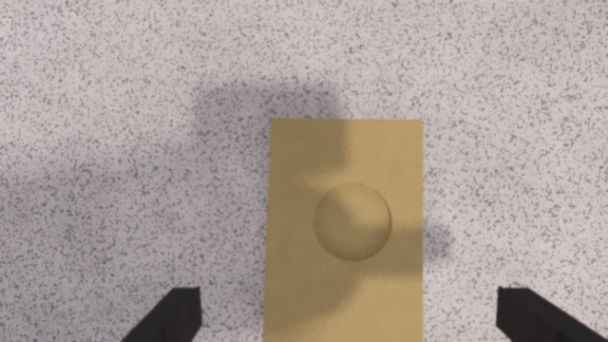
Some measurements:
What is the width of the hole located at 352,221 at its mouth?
About 3.7 cm
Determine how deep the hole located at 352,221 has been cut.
About 0.3 cm
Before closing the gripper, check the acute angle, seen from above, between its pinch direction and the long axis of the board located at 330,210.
About 88°
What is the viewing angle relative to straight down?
About 4°
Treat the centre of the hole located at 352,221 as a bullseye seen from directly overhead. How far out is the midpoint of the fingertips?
About 2.2 cm
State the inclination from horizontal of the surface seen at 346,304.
About 0°
